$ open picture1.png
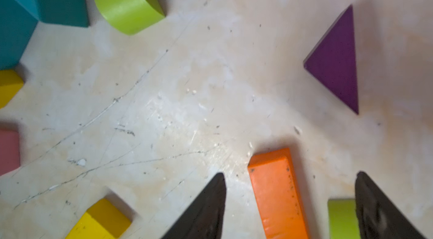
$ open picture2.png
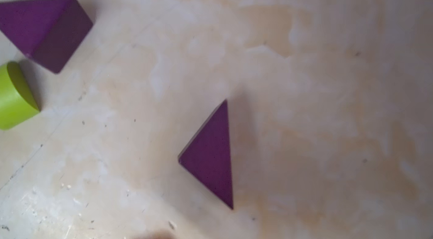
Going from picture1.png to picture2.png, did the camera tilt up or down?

up

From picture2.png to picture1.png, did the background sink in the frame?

no

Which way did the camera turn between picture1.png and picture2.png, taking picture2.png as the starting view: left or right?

left

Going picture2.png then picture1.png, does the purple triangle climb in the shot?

yes

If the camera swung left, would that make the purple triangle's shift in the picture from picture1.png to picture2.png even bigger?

no

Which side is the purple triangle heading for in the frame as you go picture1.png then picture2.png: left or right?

left

